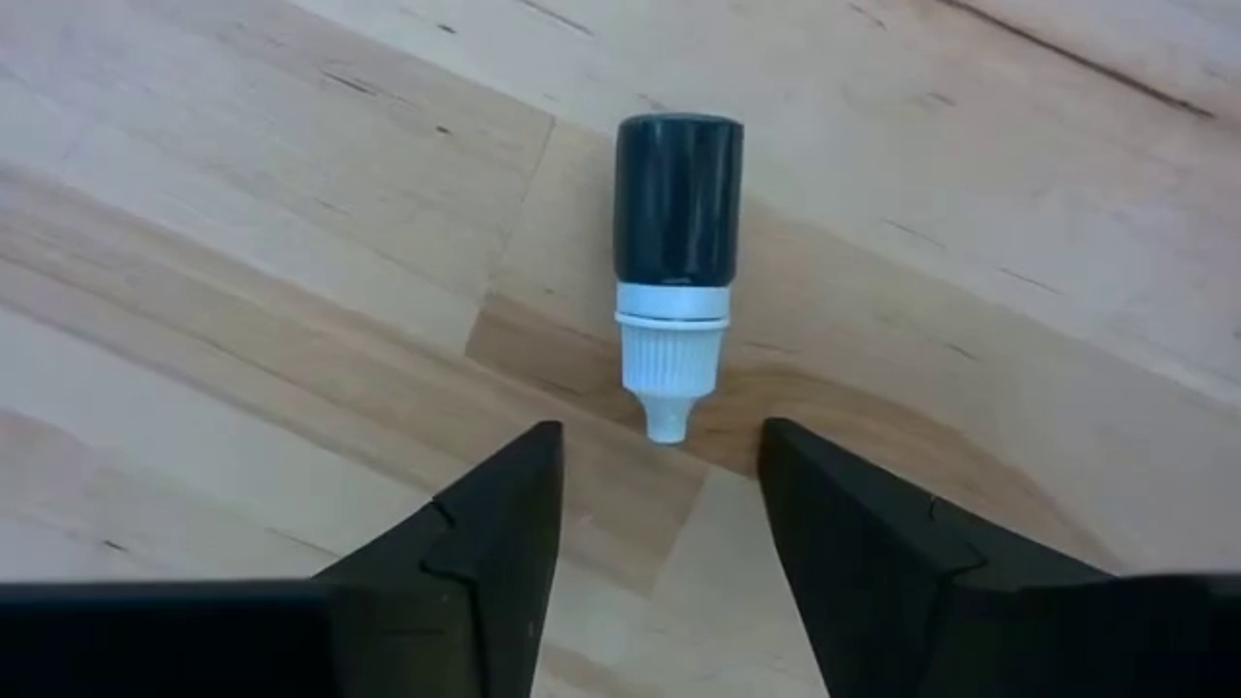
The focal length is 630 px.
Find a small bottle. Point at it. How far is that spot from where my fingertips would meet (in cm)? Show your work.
Where the fingertips would meet: at (679, 452), depth ≈ 10.9 cm
Small bottle: at (679, 148), depth ≈ 8.3 cm
Forward = object depth - fingertip depth = 8.3 - 10.9 = -2.6 cm
Right of the fingertips ≈ -0.2 cm
Down from the fingertips ≈ -4.4 cm
Total distance = √(forward² + right² + down²) = √((-2.6)² + (-0.2)² + (-4.4)²) = 5.1 cm
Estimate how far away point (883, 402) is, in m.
0.10
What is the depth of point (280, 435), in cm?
11.2
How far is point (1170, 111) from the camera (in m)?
0.09
